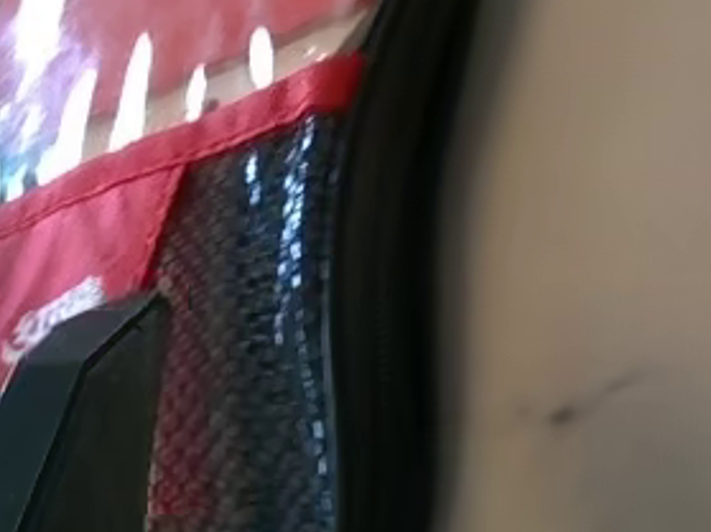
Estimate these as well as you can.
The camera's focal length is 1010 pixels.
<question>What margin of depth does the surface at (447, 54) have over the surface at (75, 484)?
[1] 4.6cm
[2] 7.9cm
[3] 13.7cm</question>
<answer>3</answer>
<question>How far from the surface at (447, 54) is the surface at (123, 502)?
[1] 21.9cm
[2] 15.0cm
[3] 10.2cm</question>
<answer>2</answer>
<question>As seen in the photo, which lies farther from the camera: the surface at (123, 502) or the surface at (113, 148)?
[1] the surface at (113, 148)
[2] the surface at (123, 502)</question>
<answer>1</answer>
